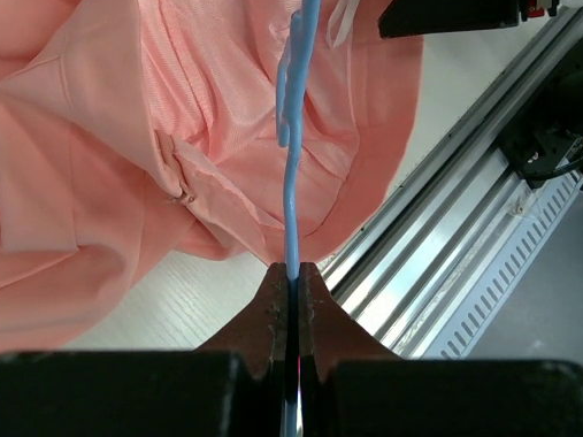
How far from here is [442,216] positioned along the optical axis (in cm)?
41.6

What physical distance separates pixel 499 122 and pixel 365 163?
0.714 feet

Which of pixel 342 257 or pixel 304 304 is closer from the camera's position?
pixel 304 304

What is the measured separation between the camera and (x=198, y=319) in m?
0.318

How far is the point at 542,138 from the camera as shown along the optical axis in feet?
1.494

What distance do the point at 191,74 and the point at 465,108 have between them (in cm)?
28.1

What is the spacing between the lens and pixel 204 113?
290 millimetres

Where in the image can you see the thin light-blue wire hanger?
[292, 145]

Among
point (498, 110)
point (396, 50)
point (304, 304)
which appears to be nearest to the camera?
point (304, 304)

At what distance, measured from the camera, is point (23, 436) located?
0.032 meters

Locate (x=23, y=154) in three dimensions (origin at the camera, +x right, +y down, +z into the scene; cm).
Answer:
(-12.7, -3.0, 21.6)

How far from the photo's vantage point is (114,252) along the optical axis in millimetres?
253

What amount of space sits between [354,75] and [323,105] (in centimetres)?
3.0

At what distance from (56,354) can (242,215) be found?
217mm

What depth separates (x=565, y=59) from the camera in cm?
49.7

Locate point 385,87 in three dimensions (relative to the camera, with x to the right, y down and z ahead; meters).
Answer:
(0.064, -0.089, 0.308)

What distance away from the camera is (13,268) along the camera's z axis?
253 millimetres

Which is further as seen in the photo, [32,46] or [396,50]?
[396,50]
